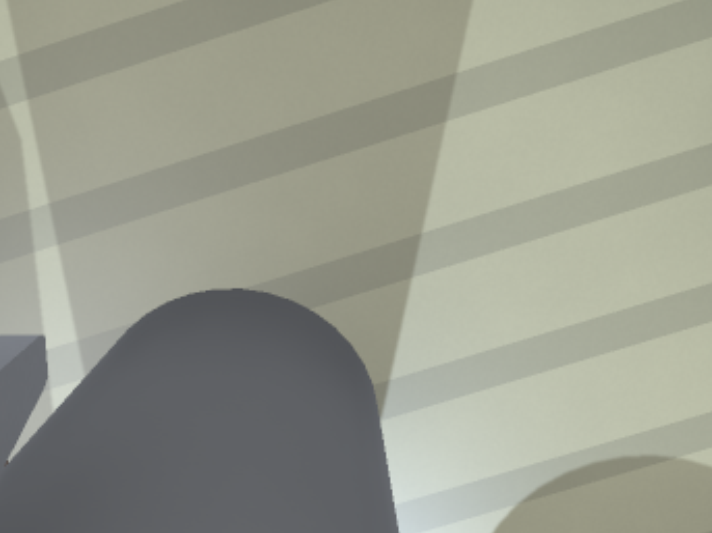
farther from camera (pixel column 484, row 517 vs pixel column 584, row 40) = pixel column 484, row 517
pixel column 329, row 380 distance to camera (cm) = 17.0
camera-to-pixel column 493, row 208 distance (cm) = 18.7
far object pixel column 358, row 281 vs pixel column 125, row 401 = pixel column 358, row 281
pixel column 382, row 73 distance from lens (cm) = 18.0
